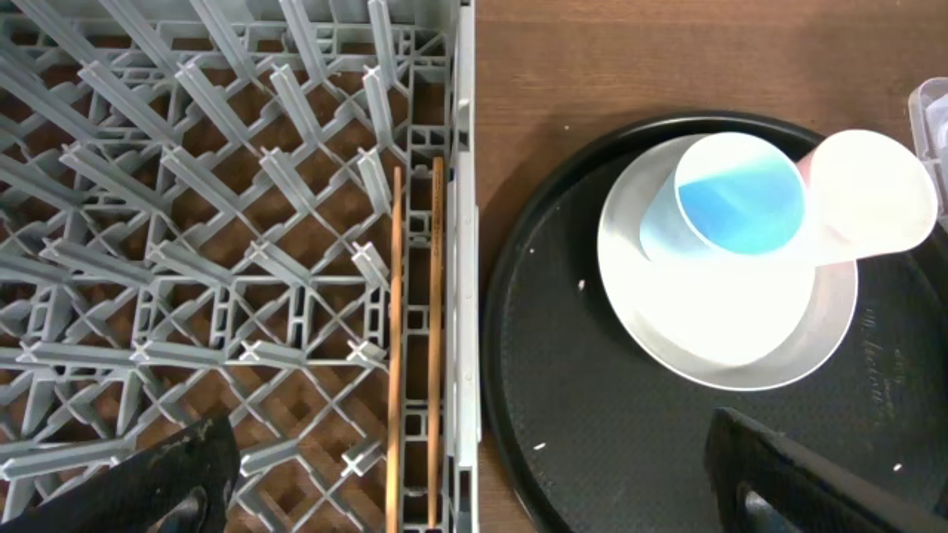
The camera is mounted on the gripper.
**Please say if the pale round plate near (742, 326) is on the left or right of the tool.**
Right.

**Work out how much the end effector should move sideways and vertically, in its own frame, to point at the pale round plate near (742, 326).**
0.192 meters right, then 0.117 meters down.

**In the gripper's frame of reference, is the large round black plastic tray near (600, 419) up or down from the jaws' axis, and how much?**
0.163 meters down.

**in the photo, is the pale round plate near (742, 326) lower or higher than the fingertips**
Higher.

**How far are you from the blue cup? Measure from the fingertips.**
Approx. 0.277 meters.

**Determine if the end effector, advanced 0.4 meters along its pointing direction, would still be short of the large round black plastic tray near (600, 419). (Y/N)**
N.

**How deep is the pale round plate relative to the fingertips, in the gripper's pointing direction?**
Approx. 0.219 meters.

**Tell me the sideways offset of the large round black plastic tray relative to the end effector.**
0.085 meters right.

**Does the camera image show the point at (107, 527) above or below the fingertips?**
Below.

